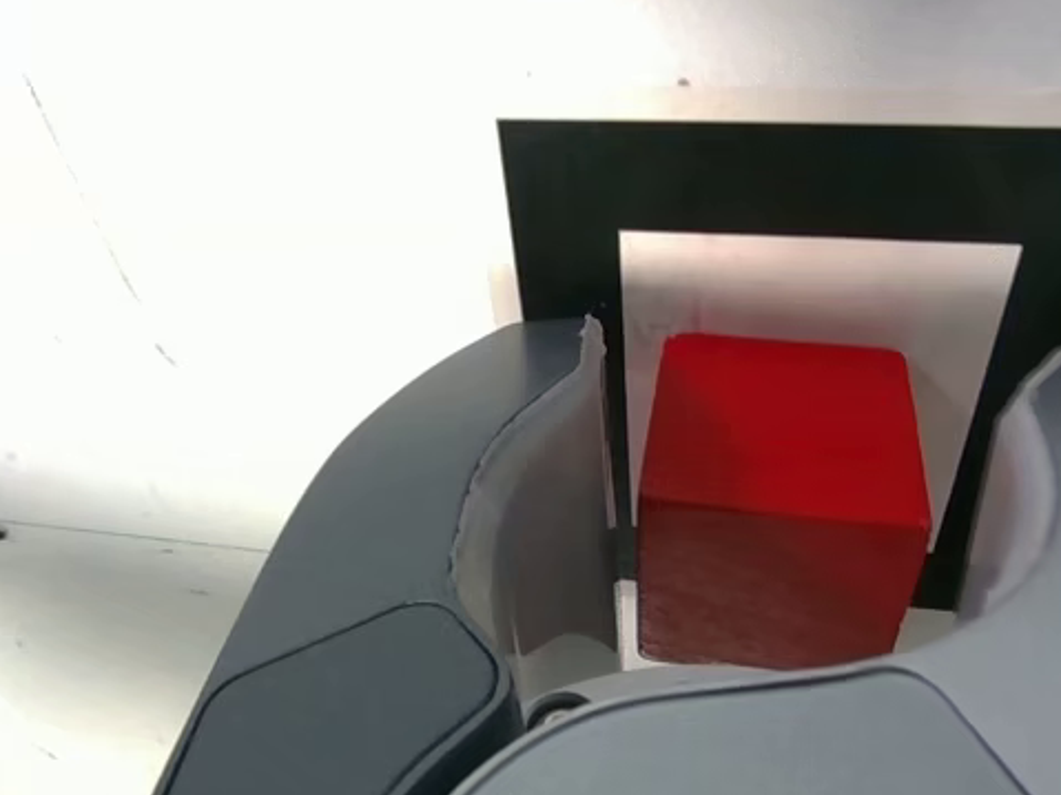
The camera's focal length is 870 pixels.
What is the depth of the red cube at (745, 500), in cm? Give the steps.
True size ~ 3.8 cm
Endpoints: (641, 494), (928, 513)
Apparent size = sqrt((928 - 641)**2 + (513 - 494)**2) = 288 px
Depth = focal length * true size / apparent size = 870 * 3.8 / 288 = 11.5 cm
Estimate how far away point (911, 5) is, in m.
0.110
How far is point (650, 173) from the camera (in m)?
0.131
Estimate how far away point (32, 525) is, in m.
0.224
